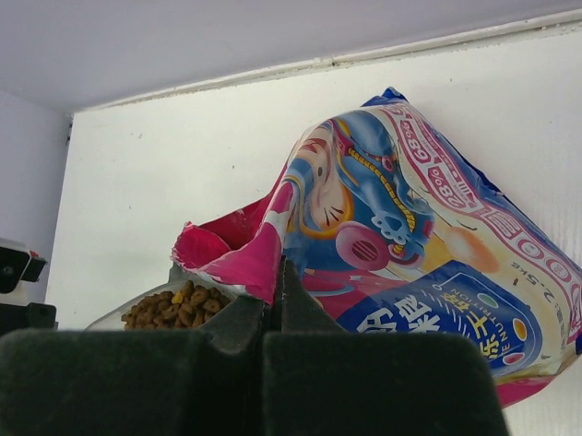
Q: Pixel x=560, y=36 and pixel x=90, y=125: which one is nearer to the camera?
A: pixel x=560, y=36
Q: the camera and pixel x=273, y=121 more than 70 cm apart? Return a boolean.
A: false
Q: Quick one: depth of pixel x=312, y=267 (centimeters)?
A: about 18.0 cm
